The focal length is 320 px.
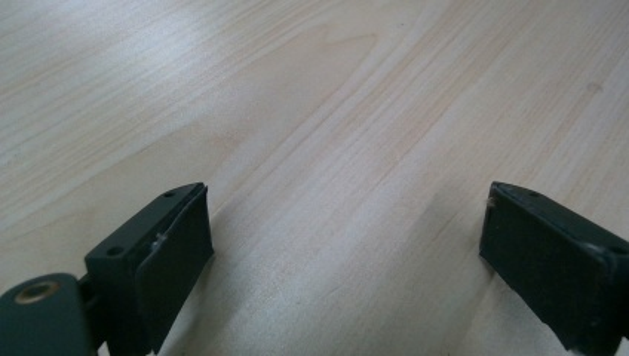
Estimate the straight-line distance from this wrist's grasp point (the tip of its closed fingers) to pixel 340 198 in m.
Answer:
0.001

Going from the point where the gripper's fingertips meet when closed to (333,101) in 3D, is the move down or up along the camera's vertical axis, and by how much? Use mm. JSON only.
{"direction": "up", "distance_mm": 39}

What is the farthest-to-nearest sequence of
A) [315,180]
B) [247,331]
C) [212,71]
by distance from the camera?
[212,71] > [315,180] > [247,331]

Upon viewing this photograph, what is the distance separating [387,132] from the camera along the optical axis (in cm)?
12.6

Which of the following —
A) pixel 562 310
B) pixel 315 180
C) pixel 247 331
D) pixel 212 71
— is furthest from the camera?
pixel 212 71

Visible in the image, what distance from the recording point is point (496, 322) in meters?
0.097

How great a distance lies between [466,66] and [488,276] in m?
0.090

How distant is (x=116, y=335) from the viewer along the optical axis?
6.2 centimetres

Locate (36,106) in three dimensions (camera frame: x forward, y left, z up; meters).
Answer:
(0.132, 0.115, 0.030)

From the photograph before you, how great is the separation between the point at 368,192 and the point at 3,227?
126 mm

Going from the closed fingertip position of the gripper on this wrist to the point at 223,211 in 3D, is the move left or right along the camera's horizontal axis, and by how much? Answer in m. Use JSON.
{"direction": "left", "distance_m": 0.041}

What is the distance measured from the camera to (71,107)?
13.2 centimetres

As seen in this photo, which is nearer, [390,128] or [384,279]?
[384,279]

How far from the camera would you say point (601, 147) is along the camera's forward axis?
12.2 centimetres

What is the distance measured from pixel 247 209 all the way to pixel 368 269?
0.150 ft

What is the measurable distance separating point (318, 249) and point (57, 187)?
0.097 m

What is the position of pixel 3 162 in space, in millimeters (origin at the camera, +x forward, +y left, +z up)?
(120, 117, 6)

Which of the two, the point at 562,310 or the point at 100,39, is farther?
the point at 100,39

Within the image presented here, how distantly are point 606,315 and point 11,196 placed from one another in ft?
0.562

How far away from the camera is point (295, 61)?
142 millimetres

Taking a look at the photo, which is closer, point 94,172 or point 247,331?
point 247,331

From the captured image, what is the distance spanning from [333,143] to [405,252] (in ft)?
0.157

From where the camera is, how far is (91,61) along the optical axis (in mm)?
143

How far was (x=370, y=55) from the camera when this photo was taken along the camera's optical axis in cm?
14.3

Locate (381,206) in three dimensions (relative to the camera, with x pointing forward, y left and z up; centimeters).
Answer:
(11.2, -2.3, -1.0)

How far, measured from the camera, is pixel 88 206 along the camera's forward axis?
0.368 feet

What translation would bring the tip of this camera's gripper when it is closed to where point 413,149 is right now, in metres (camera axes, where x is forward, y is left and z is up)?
(0.009, -0.028, 0.019)
